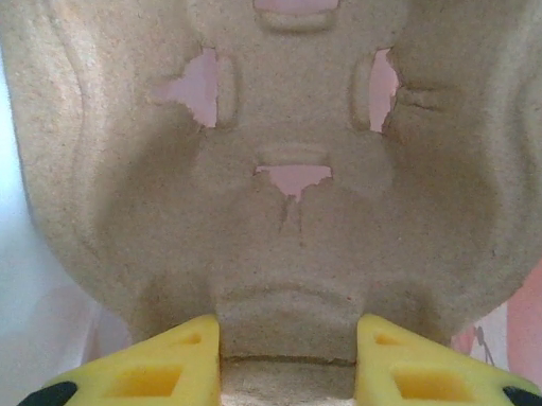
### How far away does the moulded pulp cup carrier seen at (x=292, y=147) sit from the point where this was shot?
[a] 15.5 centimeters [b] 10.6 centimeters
b

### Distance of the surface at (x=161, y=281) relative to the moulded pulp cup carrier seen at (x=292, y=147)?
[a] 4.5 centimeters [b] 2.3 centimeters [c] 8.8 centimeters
a

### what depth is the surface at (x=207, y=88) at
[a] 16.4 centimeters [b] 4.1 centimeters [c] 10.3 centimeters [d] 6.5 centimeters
c

